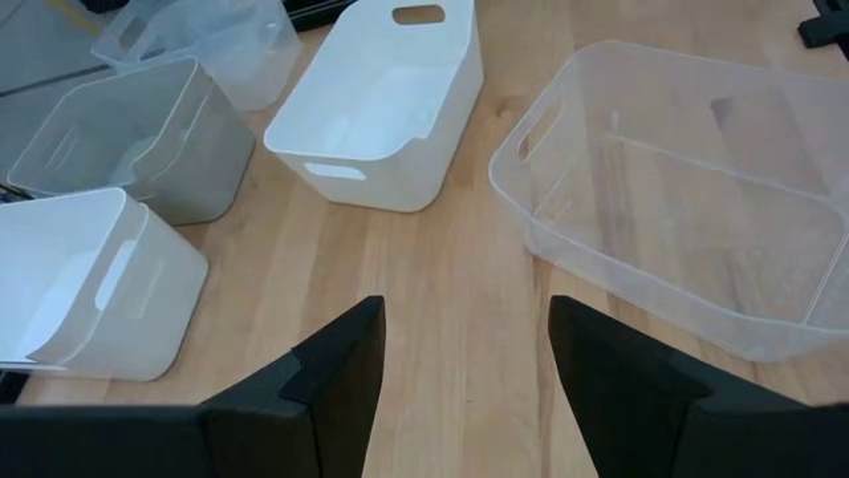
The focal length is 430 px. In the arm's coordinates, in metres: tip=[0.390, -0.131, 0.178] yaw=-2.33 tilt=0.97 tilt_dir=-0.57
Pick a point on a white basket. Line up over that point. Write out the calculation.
White basket: pixel (364, 132)
Spot straight below the gripper: (529, 441)
Gap right in the image: about -0.128 m
Gap up in the image: about 0.298 m
Image right, in the arm's axes = (cos(yaw), sin(yaw)) = (cos(-2.33), sin(-2.33)) = (-0.688, -0.725)
Image up, in the arm's axes = (-sin(yaw), cos(yaw)) = (0.725, -0.688)
Move = gap right * image right + gap up * image up = -0.128 * (-0.688, -0.725) + 0.298 * (0.725, -0.688) = (0.304, -0.112) m
Target = tip + move = (0.390, -0.131) + (0.304, -0.112) = (0.694, -0.243) m
Distance to move = sqrt(0.304^2 + (-0.112)^2) = 0.324 m
Lined up before moving (within 0.02 m)? 0.324 >= 0.02, so no
